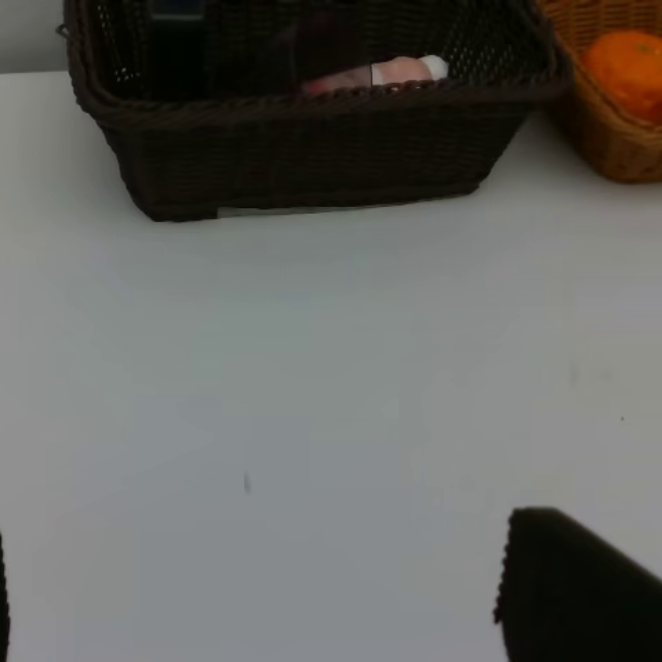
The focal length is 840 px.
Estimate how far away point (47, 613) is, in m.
0.380
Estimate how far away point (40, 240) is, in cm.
53.6
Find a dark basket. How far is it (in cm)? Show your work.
Pixel: (306, 152)
Edges: (83, 111), (530, 111)
Apparent size = 530 - 83 = 447 px
Physical size ≈ 25.9 cm
Distance = focal length × physical size / apparent size = 840 × 25.9 / 447 = 48.7 cm
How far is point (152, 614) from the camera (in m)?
0.381
